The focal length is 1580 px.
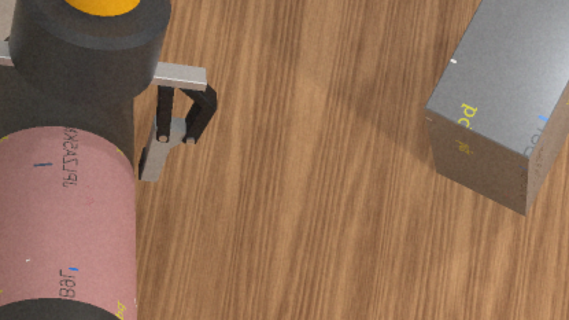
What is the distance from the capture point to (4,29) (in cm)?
194.6

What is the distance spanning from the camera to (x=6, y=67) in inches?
34.92

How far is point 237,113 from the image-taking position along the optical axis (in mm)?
989

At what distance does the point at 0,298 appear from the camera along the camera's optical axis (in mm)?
775

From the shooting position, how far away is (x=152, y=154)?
2.826 ft

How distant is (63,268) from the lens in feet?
2.570

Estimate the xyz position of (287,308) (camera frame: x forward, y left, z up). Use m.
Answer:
(0.957, -0.002, -0.090)

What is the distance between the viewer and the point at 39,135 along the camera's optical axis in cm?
84.2

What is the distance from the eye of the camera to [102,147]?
2.791 feet

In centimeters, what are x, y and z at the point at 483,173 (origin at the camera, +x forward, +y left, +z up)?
(89.5, -11.3, -0.8)

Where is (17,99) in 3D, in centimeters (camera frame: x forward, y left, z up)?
(86.5, 14.6, 3.3)

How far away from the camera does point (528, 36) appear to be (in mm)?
818
